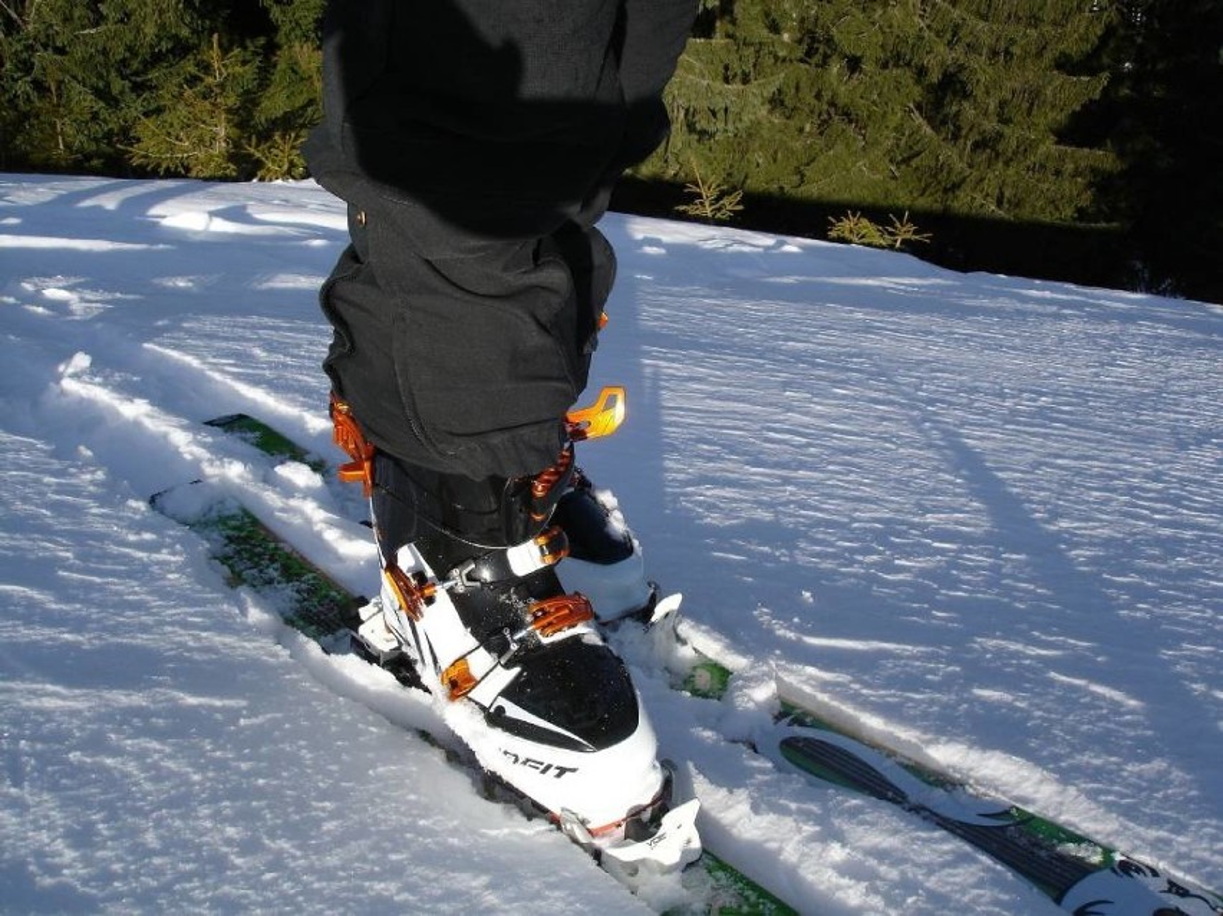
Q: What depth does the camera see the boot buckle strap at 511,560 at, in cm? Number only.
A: 110.5
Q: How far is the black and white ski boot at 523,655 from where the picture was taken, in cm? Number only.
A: 108.6
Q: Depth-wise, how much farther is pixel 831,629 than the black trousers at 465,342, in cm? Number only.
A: 34.4
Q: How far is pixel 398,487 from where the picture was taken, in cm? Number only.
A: 113.6
